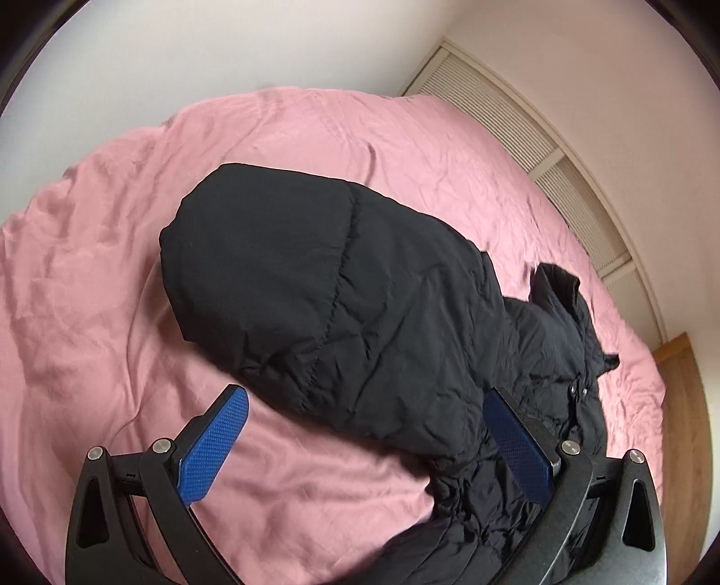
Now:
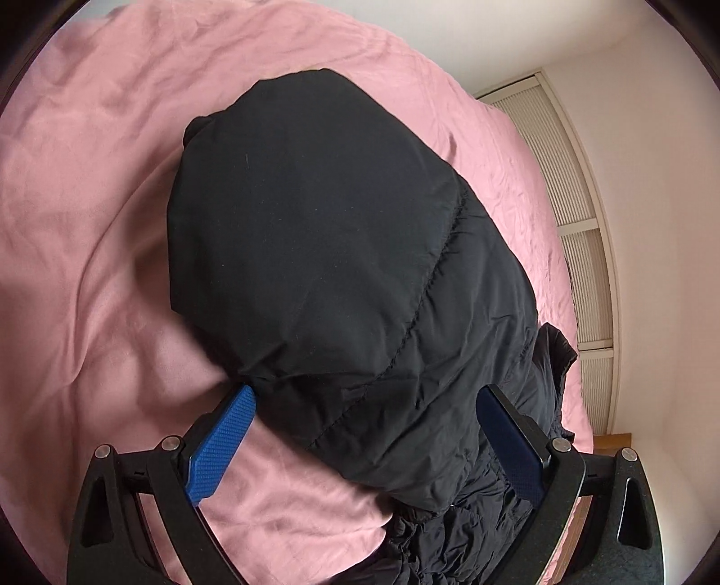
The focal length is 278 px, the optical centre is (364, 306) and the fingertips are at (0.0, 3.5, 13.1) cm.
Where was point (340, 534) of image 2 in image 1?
[373, 498]
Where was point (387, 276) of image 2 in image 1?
[302, 274]
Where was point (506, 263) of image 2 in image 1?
[417, 226]
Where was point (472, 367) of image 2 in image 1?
[412, 315]
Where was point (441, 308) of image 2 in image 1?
[356, 280]
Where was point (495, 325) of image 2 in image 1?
[423, 276]
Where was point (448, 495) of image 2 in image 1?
[457, 436]
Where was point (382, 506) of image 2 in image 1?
[412, 469]
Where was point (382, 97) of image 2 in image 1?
[284, 150]
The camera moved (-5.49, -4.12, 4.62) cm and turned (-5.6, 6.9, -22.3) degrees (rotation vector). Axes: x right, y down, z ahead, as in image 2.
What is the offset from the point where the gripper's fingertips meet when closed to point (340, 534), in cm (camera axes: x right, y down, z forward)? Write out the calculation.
Same point in image 1: (373, 498)
Lens distortion: too large to triangulate
Estimated depth: about 14.6 cm
Right of the camera: about -1.7 cm
Down from the camera: about 16.1 cm
From the fingertips = (right, down, depth) - fingertips = (-1.7, 16.1, 14.6) - (0.0, 3.5, 13.1) = (-1.7, 12.6, 1.5) cm
Between the fingers? no
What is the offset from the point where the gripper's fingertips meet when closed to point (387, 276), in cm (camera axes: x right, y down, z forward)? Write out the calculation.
Same point in image 1: (302, 274)
Lens distortion: small
Corrected for the turn = (302, 274) rotated by (5.6, -6.9, 22.3) degrees = (288, 216)
Disparity in x = 288 - 387 = -99 px
Pixels from centre = 288 - 364 = -76 px
Depth = (focal length * move right - pixels from centre * move ahead) / disparity = (278 * (-5.49) - (-76) * 4.62) / (-99) = (-1526.22 - (-351.12)) / (-99) = -1175.1 / (-99) = 11.9 cm
Right of the camera = (x - centre x) * depth / focal length = (387 - 364) * 11.9 / 278 = 1.0 cm
Down from the camera = (y - centre y) * depth / focal length = (276 - 306) * 11.9 / 278 = -1.3 cm
From the fingertips = (right, down, depth) - fingertips = (1.0, -1.3, 11.9) - (0.0, 3.5, 13.1) = (1.0, -4.8, -1.2) cm
Between the fingers? no
